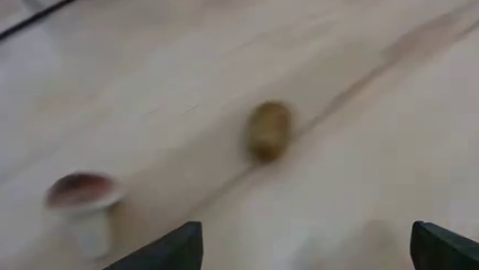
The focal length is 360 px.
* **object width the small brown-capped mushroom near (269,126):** 2 centimetres
